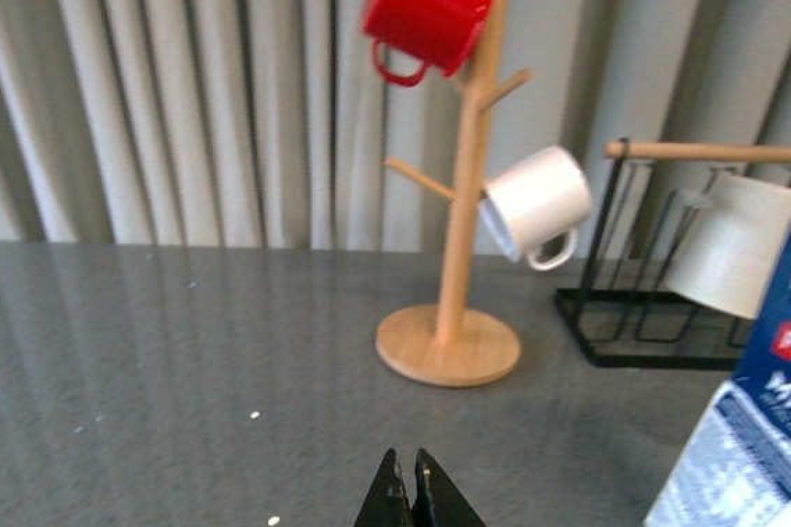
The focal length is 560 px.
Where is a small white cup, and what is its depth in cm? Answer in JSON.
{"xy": [537, 205], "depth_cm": 41.4}
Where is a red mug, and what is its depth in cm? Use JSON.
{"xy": [427, 34], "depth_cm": 34.8}
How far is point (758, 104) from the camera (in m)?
0.59
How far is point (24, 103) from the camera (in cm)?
61.2
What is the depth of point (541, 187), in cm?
41.3
